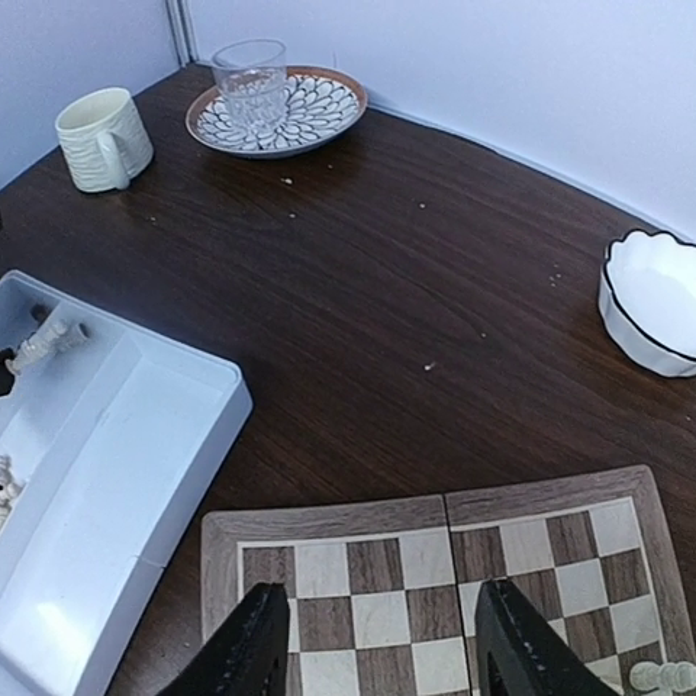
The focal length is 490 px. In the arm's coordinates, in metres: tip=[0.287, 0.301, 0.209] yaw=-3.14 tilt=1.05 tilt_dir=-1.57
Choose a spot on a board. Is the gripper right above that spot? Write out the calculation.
Board: at (487, 548)
Where the gripper would land: (383, 637)
Error right in the picture ≈ 0.060 m
Error up in the picture ≈ 0.048 m
Picture right, in the arm's axes = (cos(yaw), sin(yaw)) = (cos(-3.14), sin(-3.14)) = (-1.000, -0.002)
Picture up, in the arm's axes = (-sin(yaw), cos(yaw)) = (0.002, -1.000)
Move = error right * picture right + error up * picture up = 0.060 * (-1.000, -0.002) + 0.048 * (0.002, -1.000) = (-0.060, -0.048) m
Target = tip + move = (0.287, 0.301) + (-0.060, -0.048) = (0.227, 0.253) m
Distance to move = sqrt((-0.060)^2 + (-0.048)^2) = 0.077 m
Lined up (within 0.02 m)? 0.077 >= 0.02, so no
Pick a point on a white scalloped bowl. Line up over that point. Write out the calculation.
White scalloped bowl: at (670, 302)
Where the gripper would land: (383, 637)
Error right in the picture ≈ 0.262 m
Error up in the picture ≈ 0.247 m
Picture right, in the arm's axes = (cos(yaw), sin(yaw)) = (cos(-3.14), sin(-3.14)) = (-1.000, -0.002)
Picture up, in the arm's axes = (-sin(yaw), cos(yaw)) = (0.002, -1.000)
Move = error right * picture right + error up * picture up = 0.262 * (-1.000, -0.002) + 0.247 * (0.002, -1.000) = (-0.262, -0.248) m
Target = tip + move = (0.287, 0.301) + (-0.262, -0.248) = (0.025, 0.053) m
Distance to move = sqrt((-0.262)^2 + (-0.248)^2) = 0.361 m
Lined up before moving (within 0.02 m)? 0.361 >= 0.02, so no
